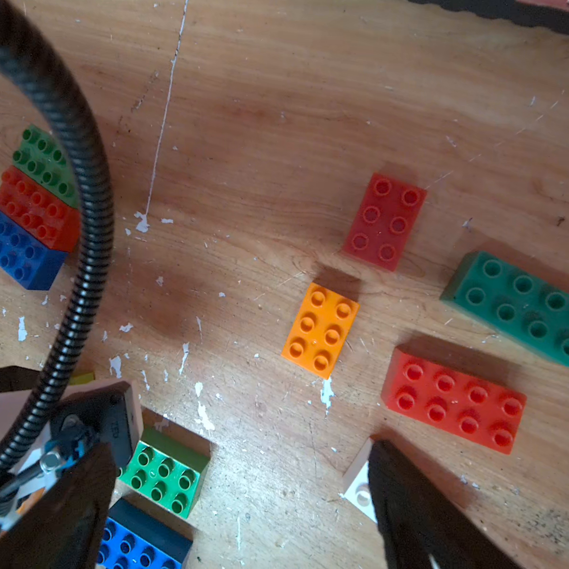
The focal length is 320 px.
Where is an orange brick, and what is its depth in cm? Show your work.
Location: (320, 328)
Opposite edges: (303, 368), (336, 292)
Size in the image = sqrt((336 - 303)^2 + (368 - 292)^2) = 83 px
True size: about 4.8 cm
Distance = focal length * true size / size in the image = 320 * 4.8 / 83 = 18.5 cm
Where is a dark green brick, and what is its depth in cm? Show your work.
Location: (524, 307)
Opposite edges: (508, 335), (537, 277)
Size in the image = sqrt((537 - 508)^2 + (335 - 277)^2) = 65 px
True size: about 3.3 cm
Distance = focal length * true size / size in the image = 320 * 3.3 / 65 = 16.2 cm
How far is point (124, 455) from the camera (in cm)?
15.8
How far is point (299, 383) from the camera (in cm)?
21.6
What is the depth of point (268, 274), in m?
0.225
